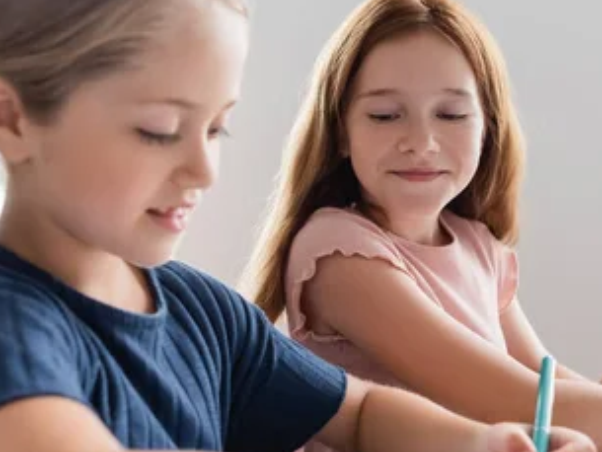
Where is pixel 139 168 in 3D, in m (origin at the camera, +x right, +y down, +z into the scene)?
(-0.10, -0.03, 0.61)

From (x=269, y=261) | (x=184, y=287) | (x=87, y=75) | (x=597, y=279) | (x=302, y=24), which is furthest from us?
(x=302, y=24)

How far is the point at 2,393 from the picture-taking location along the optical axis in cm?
49

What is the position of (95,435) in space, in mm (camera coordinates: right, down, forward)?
(-98, 100, 484)

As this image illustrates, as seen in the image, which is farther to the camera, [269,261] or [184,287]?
[269,261]

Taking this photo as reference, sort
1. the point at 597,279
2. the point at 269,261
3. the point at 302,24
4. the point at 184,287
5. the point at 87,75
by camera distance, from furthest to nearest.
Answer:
the point at 302,24
the point at 597,279
the point at 269,261
the point at 184,287
the point at 87,75

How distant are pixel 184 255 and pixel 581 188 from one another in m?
0.80

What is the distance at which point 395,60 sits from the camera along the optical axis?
116 cm

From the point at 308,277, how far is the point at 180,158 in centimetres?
47

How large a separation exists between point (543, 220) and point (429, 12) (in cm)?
49

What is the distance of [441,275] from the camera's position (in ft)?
3.95

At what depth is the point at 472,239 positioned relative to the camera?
1.32 m

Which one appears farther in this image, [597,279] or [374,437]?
[597,279]

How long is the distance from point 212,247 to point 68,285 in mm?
1287

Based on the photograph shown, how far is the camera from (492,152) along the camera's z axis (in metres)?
1.30

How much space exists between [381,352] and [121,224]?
1.48ft

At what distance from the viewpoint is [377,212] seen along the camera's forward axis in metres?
1.23

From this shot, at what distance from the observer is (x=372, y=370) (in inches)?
42.3

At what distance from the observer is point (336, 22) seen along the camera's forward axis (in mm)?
1799

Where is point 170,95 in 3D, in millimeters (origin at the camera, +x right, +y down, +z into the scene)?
(-78, -78, 613)

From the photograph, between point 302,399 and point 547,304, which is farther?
point 547,304

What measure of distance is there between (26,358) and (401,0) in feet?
2.63

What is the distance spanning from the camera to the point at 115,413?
64 cm
